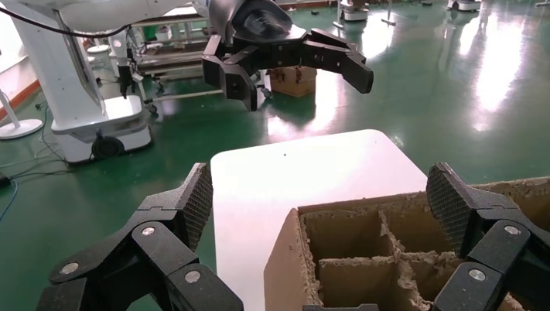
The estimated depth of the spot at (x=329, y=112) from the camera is 2983 mm.
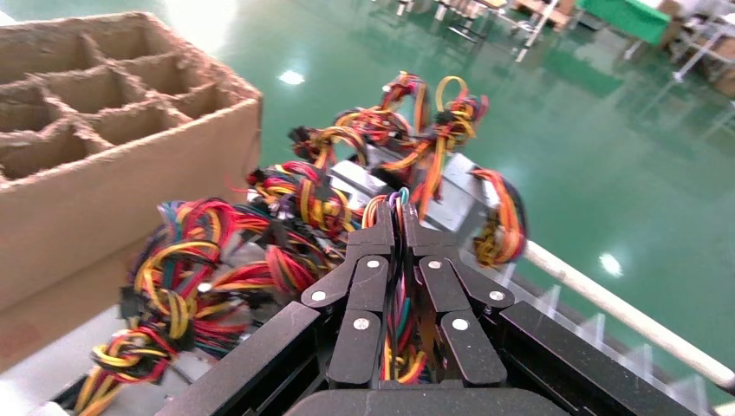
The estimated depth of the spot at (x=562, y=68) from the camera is 3977 mm.
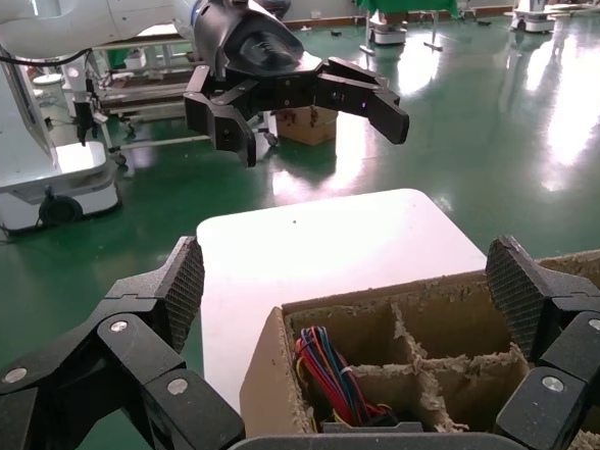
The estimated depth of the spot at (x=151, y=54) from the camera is 3828 mm.
